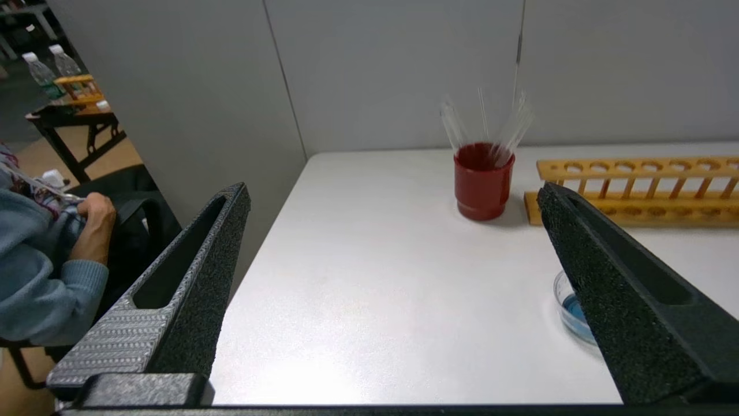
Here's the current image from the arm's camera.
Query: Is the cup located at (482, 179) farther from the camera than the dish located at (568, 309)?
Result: Yes.
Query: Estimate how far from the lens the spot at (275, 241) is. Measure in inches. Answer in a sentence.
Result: The picture puts the spot at (275, 241) at a depth of 22.7 inches.
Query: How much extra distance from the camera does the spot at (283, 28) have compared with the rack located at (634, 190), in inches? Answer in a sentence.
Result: The distance from the camera to the spot at (283, 28) exceeds that to the rack located at (634, 190) by 4.2 inches.
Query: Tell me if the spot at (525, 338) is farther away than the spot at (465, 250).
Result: No.
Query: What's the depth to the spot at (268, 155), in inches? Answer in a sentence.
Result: From the viewpoint of this photo, the spot at (268, 155) is 31.7 inches away.
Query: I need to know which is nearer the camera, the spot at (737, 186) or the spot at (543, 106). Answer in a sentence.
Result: For the spot at (737, 186) versus the spot at (543, 106), closer to the camera is the spot at (737, 186).
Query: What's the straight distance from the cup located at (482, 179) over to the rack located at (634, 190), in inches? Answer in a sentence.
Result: The actual distance between the cup located at (482, 179) and the rack located at (634, 190) is close to 9.2 inches.
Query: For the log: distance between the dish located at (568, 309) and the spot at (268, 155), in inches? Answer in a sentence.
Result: The Euclidean distance from the dish located at (568, 309) to the spot at (268, 155) measures 24.8 inches.
